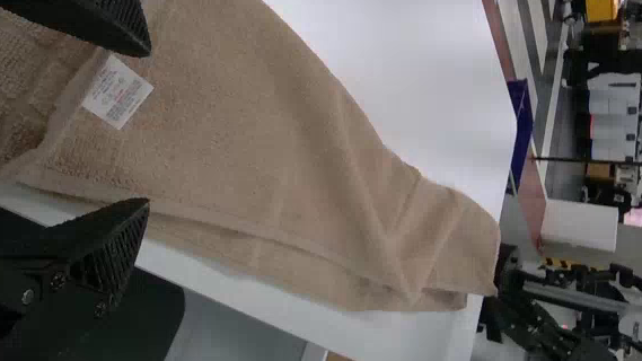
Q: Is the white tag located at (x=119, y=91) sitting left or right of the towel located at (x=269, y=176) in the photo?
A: left
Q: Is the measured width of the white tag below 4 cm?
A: Yes
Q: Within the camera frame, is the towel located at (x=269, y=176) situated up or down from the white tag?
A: down
